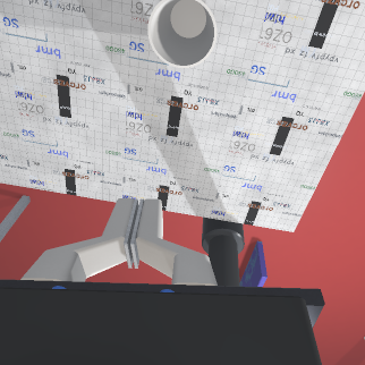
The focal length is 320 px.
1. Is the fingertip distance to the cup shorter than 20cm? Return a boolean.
False
